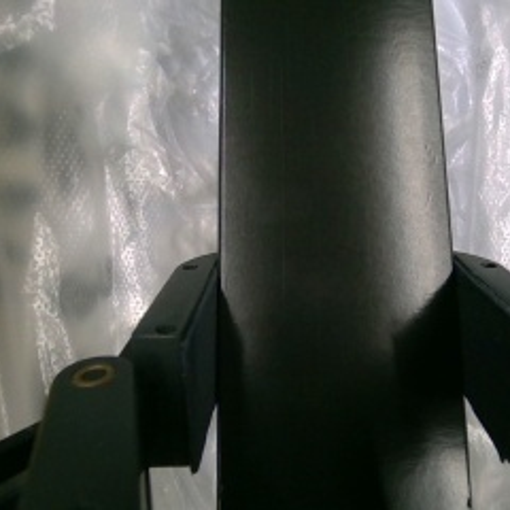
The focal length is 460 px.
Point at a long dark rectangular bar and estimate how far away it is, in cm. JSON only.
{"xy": [343, 430], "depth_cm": 7.9}
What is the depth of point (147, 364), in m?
0.066
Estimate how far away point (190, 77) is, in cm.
14.7
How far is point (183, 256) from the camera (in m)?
0.136
